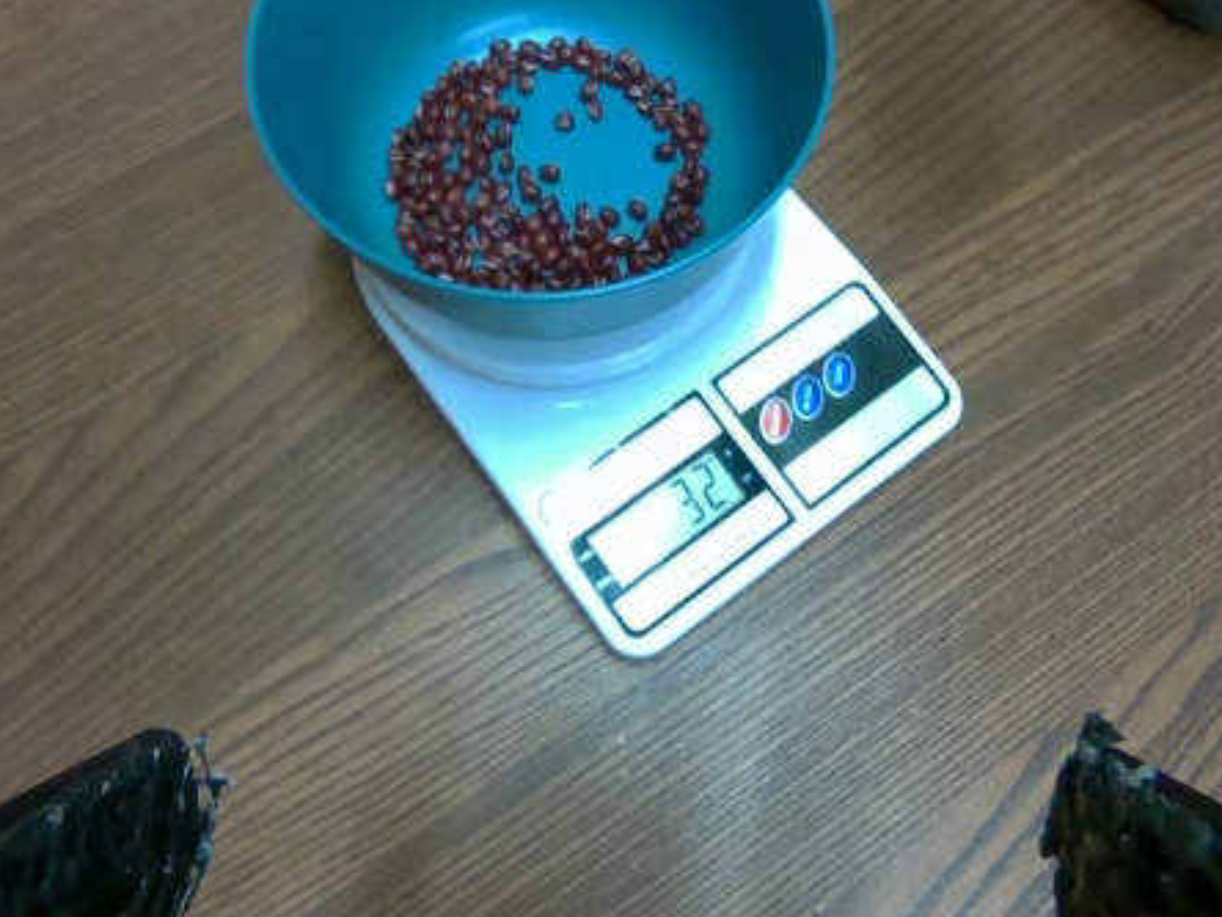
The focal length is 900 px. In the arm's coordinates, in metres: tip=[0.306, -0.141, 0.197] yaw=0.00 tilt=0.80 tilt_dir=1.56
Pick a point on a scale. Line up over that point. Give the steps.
Scale: at (683, 436)
Spot straight below the gripper: (627, 787)
Gap right in the picture ≈ 0.018 m
Gap up in the picture ≈ 0.113 m
Picture right, in the arm's axes = (cos(yaw), sin(yaw)) = (cos(0.00), sin(0.00)) = (1.000, 0.000)
Picture up, in the arm's axes = (-sin(yaw), cos(yaw)) = (0.000, 1.000)
Move = gap right * picture right + gap up * picture up = 0.018 * (1.000, 0.000) + 0.113 * (0.000, 1.000) = (0.018, 0.113) m
Goal = tip + move = (0.306, -0.141) + (0.018, 0.113) = (0.324, -0.028) m
Distance to move = sqrt(0.018^2 + 0.113^2) = 0.114 m
Already lined up (within 0.02 m)? 0.114 >= 0.02, so no
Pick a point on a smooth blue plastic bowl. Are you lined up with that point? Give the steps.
Smooth blue plastic bowl: at (361, 34)
Spot straight below the gripper: (627, 787)
Gap right in the picture ≈ -0.089 m
Gap up in the picture ≈ 0.233 m
Picture right, in the arm's axes = (cos(yaw), sin(yaw)) = (cos(0.00), sin(0.00)) = (1.000, 0.000)
Picture up, in the arm's axes = (-sin(yaw), cos(yaw)) = (0.000, 1.000)
Move = gap right * picture right + gap up * picture up = -0.089 * (1.000, 0.000) + 0.233 * (0.000, 1.000) = (-0.089, 0.233) m
Goal = tip + move = (0.306, -0.141) + (-0.089, 0.233) = (0.217, 0.092) m
Distance to move = sqrt((-0.089)^2 + 0.233^2) = 0.249 m
Lined up (within 0.02 m)? 0.249 >= 0.02, so no
